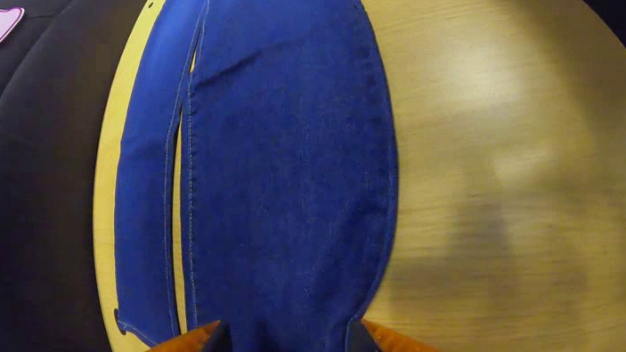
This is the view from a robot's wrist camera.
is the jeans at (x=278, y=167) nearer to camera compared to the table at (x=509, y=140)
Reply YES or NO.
NO
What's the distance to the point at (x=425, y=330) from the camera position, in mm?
Approximately 122mm.
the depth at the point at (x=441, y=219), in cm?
It's roughly 13.1cm from the lens.
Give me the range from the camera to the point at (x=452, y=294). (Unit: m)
Maybe 0.120m.
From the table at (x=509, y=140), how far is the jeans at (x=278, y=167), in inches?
Roughly 5.5in.
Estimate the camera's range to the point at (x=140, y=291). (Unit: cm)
About 26.3cm.
